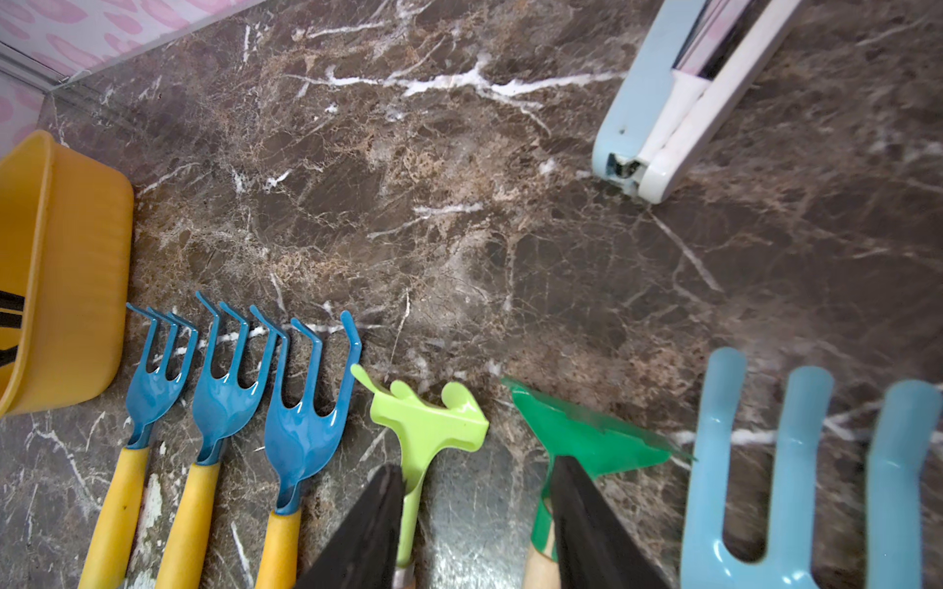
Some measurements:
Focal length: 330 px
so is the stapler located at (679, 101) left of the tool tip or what no
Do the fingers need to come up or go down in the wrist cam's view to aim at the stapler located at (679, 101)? up
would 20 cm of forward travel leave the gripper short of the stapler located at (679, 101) no
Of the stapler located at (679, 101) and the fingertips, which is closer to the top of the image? the stapler located at (679, 101)
